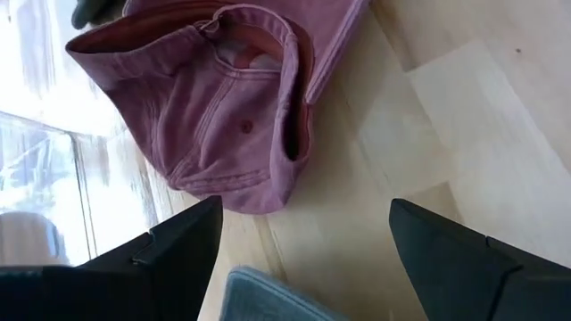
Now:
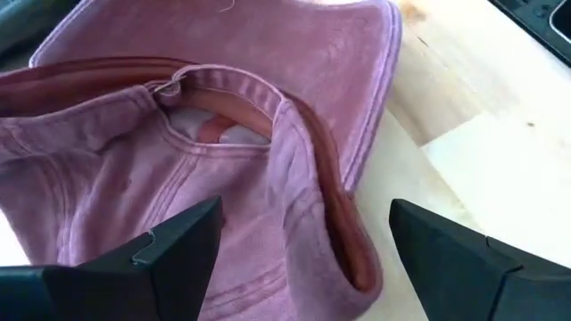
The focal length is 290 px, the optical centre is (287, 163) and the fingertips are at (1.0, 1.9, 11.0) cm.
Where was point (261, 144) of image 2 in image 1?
[278, 69]
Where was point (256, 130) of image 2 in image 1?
[277, 57]
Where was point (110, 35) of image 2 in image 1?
out of view
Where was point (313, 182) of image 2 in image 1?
[287, 96]
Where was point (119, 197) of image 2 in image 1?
[185, 107]
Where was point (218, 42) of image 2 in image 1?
out of view
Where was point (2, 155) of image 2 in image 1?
[114, 77]
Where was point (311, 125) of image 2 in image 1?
[302, 54]
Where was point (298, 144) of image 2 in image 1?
[290, 69]
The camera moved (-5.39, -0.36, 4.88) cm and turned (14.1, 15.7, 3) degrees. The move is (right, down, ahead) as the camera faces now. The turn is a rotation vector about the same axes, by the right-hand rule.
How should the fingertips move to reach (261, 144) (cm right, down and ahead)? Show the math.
In image 1: (278, 69)
Lens distortion: small
With the camera's turn undone = (278, 69) rotated by (-14.1, -15.7, -3) degrees = (195, 144)
Disparity in x = 195 - 261 = -66 px
Pixels from centre = 195 - 287 = -92 px
Depth = (focal length * move right - pixels from centre * move ahead) / disparity = (290 * (-5.39) - (-92) * 4.88) / (-66) = (-1563.1 - (-448.96)) / (-66) = -1114.14 / (-66) = 16.9 cm
Right of the camera = (x - centre x) * depth / focal length = (261 - 287) * 16.9 / 290 = -1.5 cm
Down from the camera = (y - centre y) * depth / focal length = (144 - 163) * 16.9 / 290 = -1.1 cm
Offset = (right, down, depth) - fingertips = (-1.5, -1.1, 16.9) - (1.0, 1.9, 11.0) = (-2.5, -3.0, 5.9) cm
Between the fingers? no
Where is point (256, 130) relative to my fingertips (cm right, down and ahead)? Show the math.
In image 1: (277, 57)
Lens distortion: small
With the camera's turn undone = (277, 57) rotated by (-14.1, -15.7, -3) degrees = (193, 133)
Disparity in x = 193 - 256 = -63 px
Pixels from centre = 193 - 287 = -94 px
Depth = (focal length * move right - pixels from centre * move ahead) / disparity = (290 * (-5.39) - (-94) * 4.88) / (-63) = (-1563.1 - (-458.72)) / (-63) = -1104.38 / (-63) = 17.5 cm
Right of the camera = (x - centre x) * depth / focal length = (256 - 287) * 17.5 / 290 = -1.9 cm
Down from the camera = (y - centre y) * depth / focal length = (130 - 163) * 17.5 / 290 = -2.0 cm
Offset = (right, down, depth) - fingertips = (-1.9, -2.0, 17.5) - (1.0, 1.9, 11.0) = (-2.9, -3.9, 6.5) cm
Between the fingers? no
